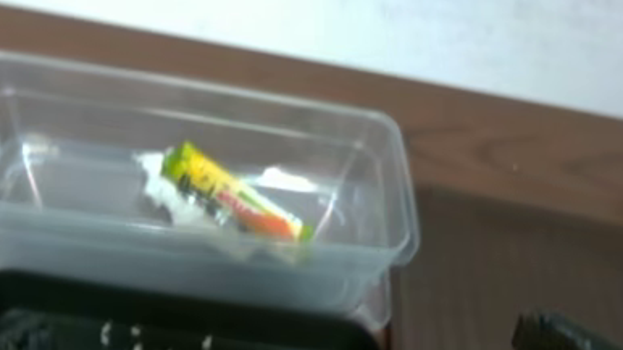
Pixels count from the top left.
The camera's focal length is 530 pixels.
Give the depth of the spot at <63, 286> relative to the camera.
13.2 inches

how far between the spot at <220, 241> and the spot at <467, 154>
13.1 inches

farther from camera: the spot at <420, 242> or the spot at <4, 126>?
the spot at <420, 242>

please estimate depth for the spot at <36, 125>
16.3 inches

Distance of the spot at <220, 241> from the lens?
12.2 inches

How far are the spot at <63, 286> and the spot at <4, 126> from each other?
5.9 inches

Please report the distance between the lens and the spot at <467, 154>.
21.9 inches

